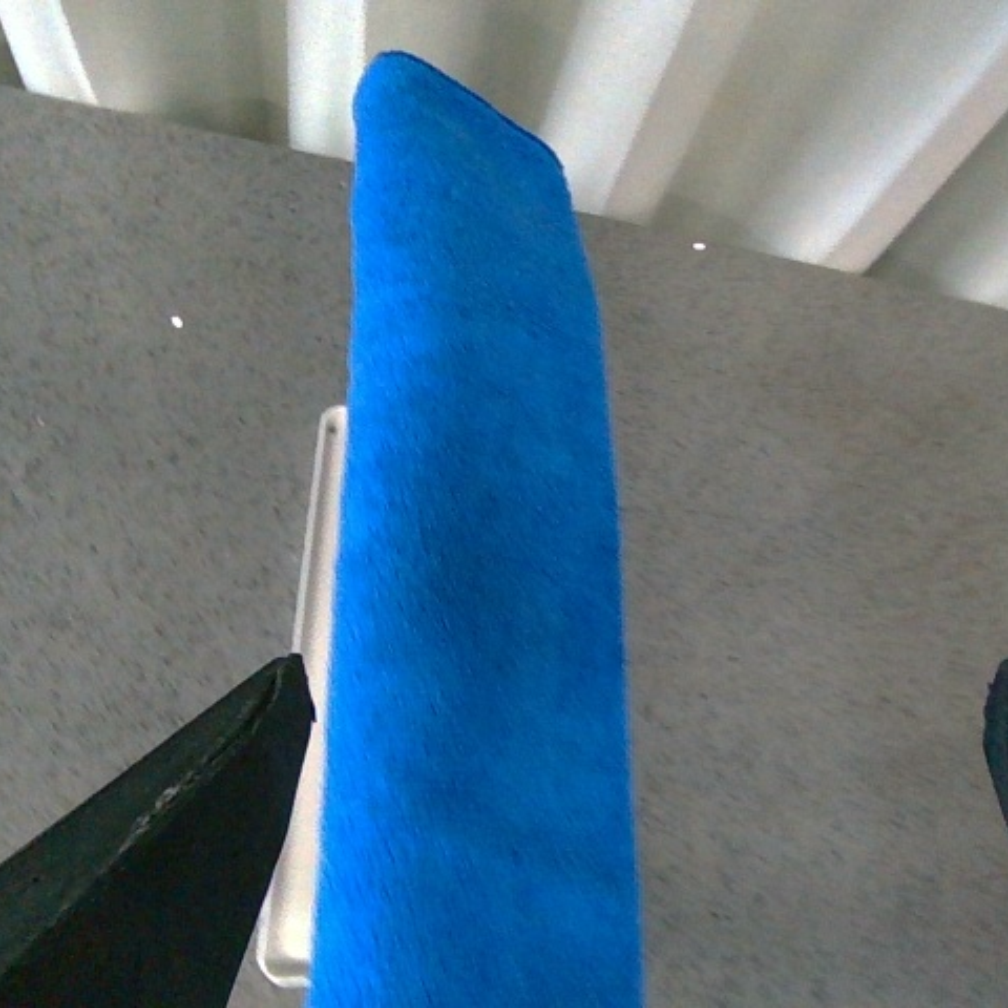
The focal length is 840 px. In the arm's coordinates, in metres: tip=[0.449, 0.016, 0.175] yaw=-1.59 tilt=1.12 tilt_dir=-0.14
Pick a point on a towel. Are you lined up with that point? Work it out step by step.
Towel: pixel (477, 883)
Going straight down, the gripper lands at: (477, 872)
Gap right in the image: about 0.000 m
Gap up in the image: about -0.002 m
Image right, in the arm's axes = (cos(yaw), sin(yaw)) = (cos(-1.59), sin(-1.59)) = (-0.019, -1.000)
Image up, in the arm's axes = (-sin(yaw), cos(yaw)) = (1.000, -0.019)
Move = gap right * image right + gap up * image up = 0.000 * (-0.019, -1.000) + (-0.002) * (1.000, -0.019) = (-0.002, 0.000) m
Goal = tip + move = (0.449, 0.016) + (-0.002, 0.000) = (0.447, 0.016) m
Length of the move = sqrt((-0.002)^2 + 0.000^2) = 0.002 m
Lined up (within 0.02 m)? 0.002 < 0.02, so yes
